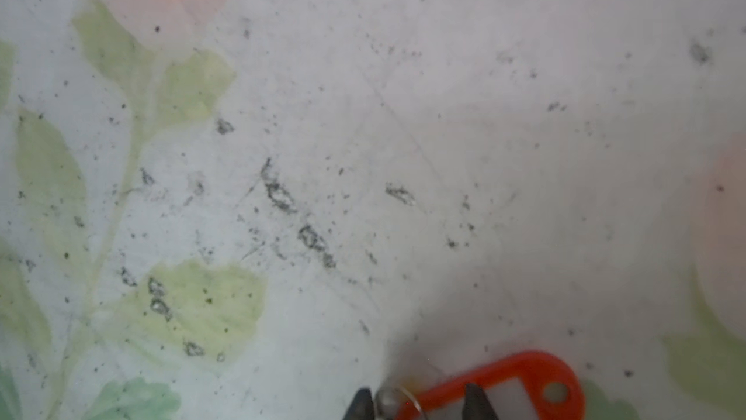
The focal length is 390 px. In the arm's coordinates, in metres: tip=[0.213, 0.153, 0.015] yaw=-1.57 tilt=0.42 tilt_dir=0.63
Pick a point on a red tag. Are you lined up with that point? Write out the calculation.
Red tag: pixel (531, 385)
Going straight down, the gripper lands at: (419, 391)
Offset right in the image ≈ 0.027 m
Offset up in the image ≈ 0.006 m
Image right, in the arm's axes = (cos(yaw), sin(yaw)) = (cos(-1.57), sin(-1.57)) = (0.001, -1.000)
Image up, in the arm's axes = (-sin(yaw), cos(yaw)) = (1.000, 0.001)
Move = offset right · image right + offset up · image up = 0.027 · (0.001, -1.000) + 0.006 · (1.000, 0.001) = (0.006, -0.027) m
Goal = tip + move = (0.213, 0.153) + (0.006, -0.027) = (0.219, 0.126) m
Length of the move = √(0.006² + (-0.027)²) = 0.028 m
Lined up (within 0.02 m)? 0.028 ≥ 0.02, so no
